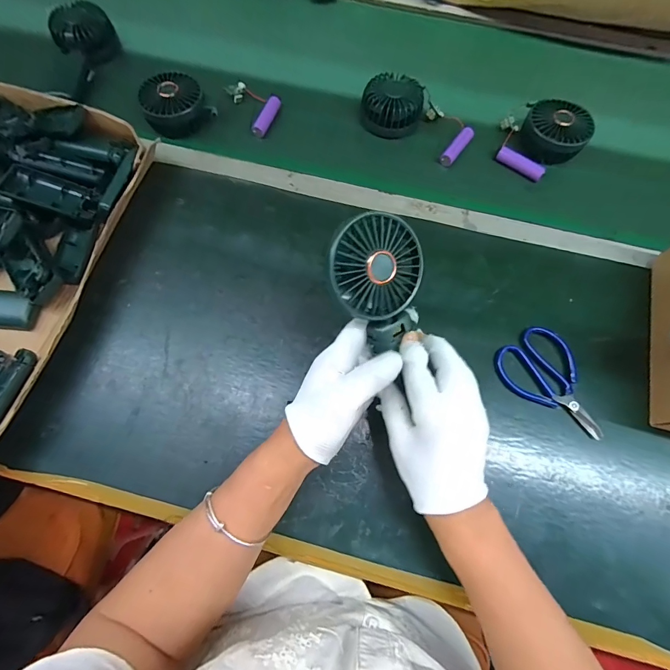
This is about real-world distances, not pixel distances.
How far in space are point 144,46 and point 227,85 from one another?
0.190 meters

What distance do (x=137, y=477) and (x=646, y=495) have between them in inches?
20.32

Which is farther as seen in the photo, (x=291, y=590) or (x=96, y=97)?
(x=96, y=97)

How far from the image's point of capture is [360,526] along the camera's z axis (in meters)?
0.364

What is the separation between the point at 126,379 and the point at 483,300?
41.6 centimetres

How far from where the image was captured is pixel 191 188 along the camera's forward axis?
19.09 inches

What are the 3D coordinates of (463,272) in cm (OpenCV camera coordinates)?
(15.5, -7.6, 44.7)

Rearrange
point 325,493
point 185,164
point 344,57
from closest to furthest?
point 325,493 < point 185,164 < point 344,57

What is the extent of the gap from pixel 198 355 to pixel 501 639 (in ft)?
1.249

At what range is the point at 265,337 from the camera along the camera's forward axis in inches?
16.59

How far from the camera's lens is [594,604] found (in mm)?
342

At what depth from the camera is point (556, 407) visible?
1.291ft

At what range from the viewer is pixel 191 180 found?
0.489 metres

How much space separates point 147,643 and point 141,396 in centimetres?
21.7

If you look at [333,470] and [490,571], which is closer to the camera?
[490,571]

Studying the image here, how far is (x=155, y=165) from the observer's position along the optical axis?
498 mm

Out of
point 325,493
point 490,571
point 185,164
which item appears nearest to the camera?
point 490,571

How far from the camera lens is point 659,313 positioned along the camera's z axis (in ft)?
1.337

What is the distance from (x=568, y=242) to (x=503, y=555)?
1.260 ft

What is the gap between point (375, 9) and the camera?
65.3 cm

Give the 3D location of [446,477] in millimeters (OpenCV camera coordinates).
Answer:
(89, 114, 296)

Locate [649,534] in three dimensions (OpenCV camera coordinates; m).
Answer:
(0.310, 0.197, 0.363)

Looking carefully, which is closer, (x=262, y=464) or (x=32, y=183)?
(x=262, y=464)
